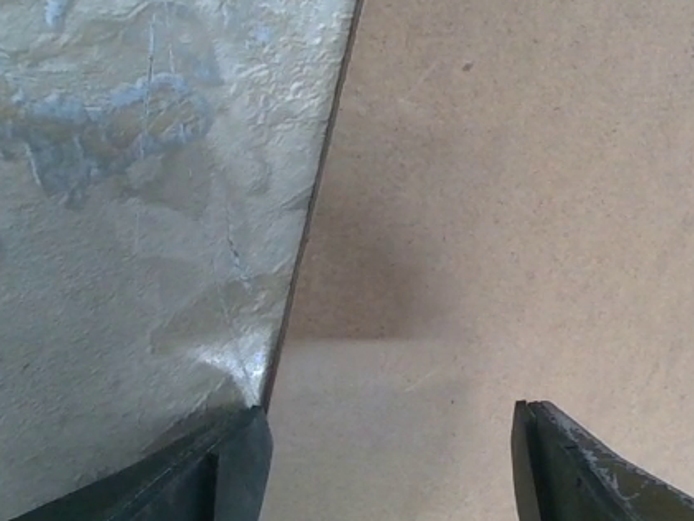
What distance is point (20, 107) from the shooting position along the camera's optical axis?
10.8 cm

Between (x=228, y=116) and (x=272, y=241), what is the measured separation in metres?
0.024

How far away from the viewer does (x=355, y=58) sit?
0.130 metres

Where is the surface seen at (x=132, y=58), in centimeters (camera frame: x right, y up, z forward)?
(-3.2, 3.1, 11.3)

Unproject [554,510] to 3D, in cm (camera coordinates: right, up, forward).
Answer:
(3.6, -4.4, 11.8)

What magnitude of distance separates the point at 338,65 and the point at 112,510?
0.082 m

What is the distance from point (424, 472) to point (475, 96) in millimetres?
92

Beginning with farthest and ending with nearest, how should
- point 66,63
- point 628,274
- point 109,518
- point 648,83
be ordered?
point 628,274 > point 648,83 > point 66,63 > point 109,518

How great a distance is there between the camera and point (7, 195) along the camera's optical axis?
0.365 ft

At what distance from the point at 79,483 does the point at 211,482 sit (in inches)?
1.19

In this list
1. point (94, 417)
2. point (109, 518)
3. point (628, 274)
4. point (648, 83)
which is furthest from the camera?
point (628, 274)

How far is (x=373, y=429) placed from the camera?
0.162m

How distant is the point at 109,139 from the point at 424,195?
0.061 meters

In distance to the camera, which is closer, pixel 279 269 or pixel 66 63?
pixel 66 63

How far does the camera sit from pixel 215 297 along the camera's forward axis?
133 mm

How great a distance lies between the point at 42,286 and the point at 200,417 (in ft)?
0.130

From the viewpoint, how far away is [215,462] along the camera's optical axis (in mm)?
119

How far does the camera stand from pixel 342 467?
0.161 meters

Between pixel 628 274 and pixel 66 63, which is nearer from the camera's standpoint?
pixel 66 63

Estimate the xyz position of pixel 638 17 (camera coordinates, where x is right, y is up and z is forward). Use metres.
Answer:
(0.068, 0.056, 0.160)

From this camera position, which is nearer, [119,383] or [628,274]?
[119,383]

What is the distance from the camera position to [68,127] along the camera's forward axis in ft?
0.368

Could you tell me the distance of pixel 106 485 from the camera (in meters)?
0.099
